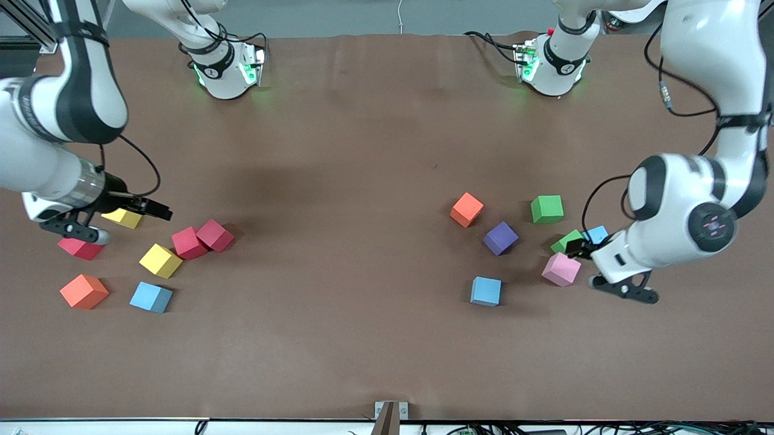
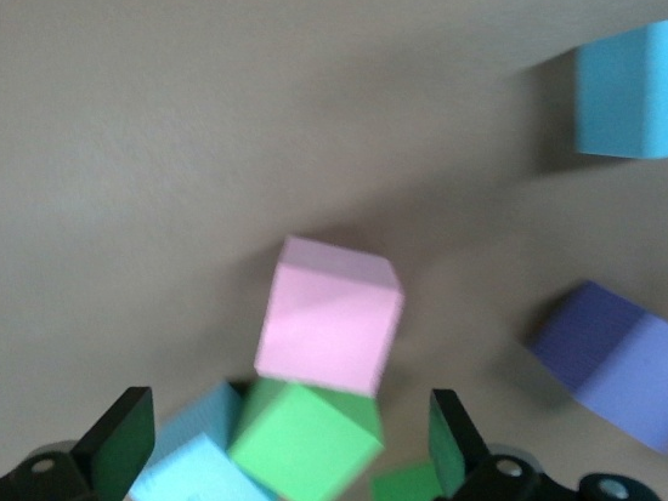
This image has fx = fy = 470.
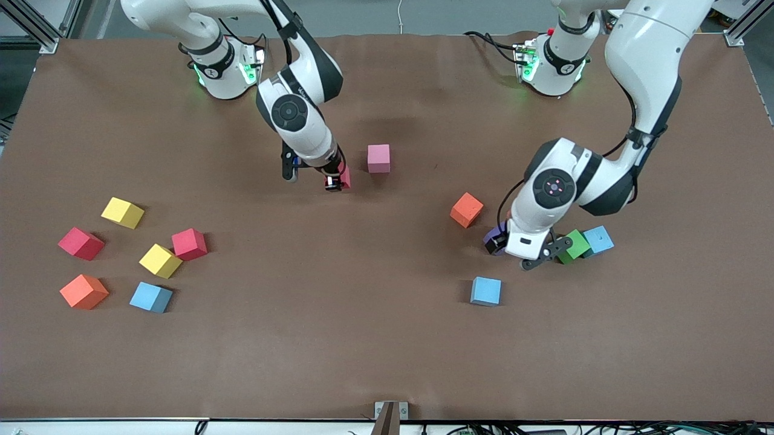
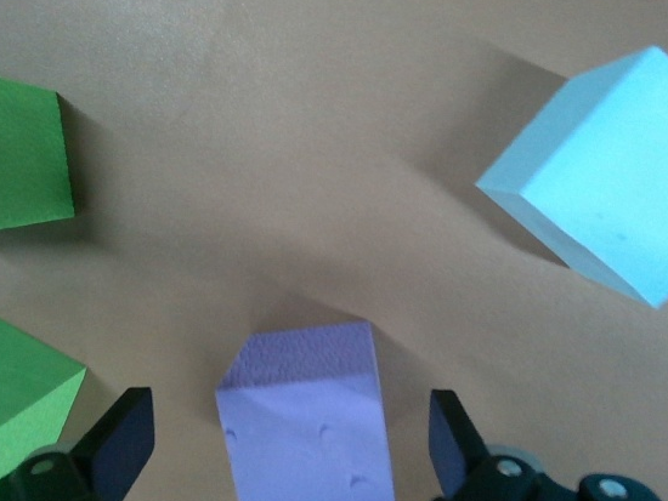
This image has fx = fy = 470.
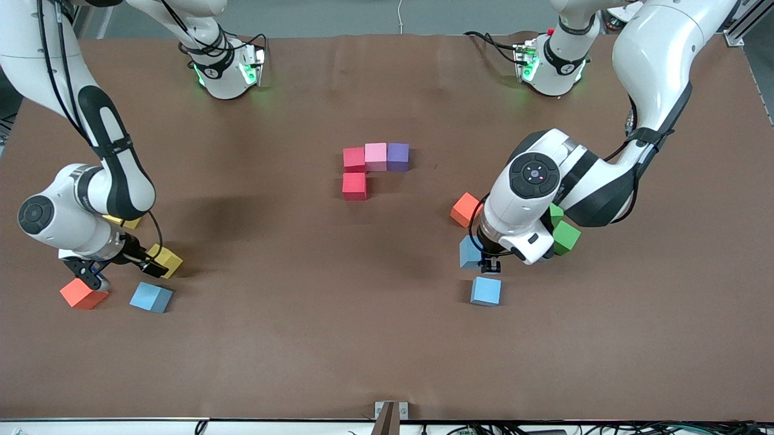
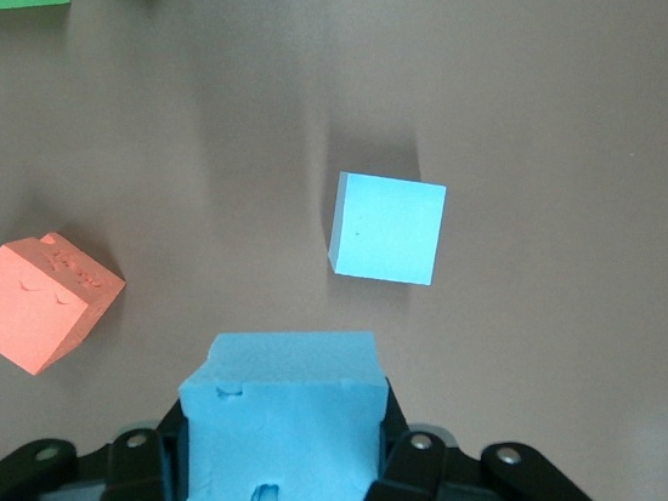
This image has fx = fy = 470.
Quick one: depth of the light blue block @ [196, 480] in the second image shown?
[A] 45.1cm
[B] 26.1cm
B
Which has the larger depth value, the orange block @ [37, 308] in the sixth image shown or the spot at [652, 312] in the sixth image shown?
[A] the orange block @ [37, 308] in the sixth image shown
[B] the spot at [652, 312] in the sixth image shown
B
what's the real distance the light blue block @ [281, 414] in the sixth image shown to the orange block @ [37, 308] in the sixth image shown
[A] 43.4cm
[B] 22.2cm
B
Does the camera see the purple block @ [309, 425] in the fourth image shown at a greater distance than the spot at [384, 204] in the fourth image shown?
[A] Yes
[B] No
B
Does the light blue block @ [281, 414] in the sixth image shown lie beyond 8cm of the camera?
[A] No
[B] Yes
B
